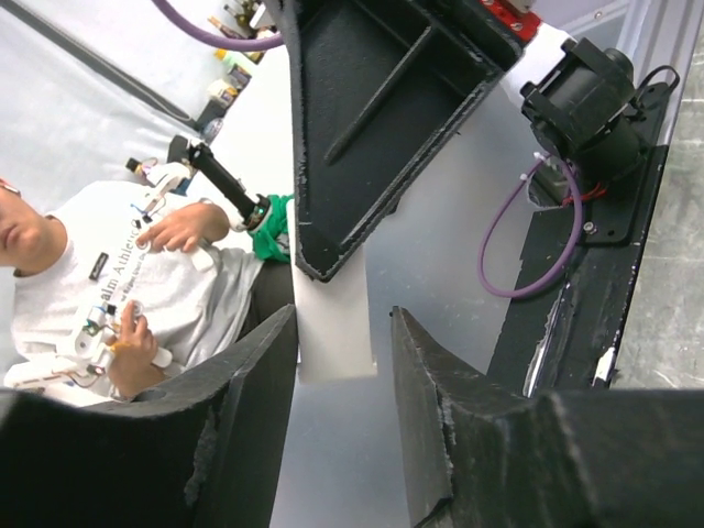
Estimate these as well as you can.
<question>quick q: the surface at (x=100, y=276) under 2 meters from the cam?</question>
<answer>yep</answer>
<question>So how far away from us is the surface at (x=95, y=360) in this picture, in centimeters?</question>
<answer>about 86.2 centimeters</answer>
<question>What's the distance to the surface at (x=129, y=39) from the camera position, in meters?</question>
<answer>about 1.968 meters</answer>
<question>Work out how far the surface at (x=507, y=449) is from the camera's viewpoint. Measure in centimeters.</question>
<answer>about 3.9 centimeters</answer>
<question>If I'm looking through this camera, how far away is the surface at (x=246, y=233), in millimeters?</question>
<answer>about 1108 millimeters</answer>
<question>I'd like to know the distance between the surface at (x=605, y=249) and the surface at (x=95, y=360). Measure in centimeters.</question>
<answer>about 91.5 centimeters</answer>
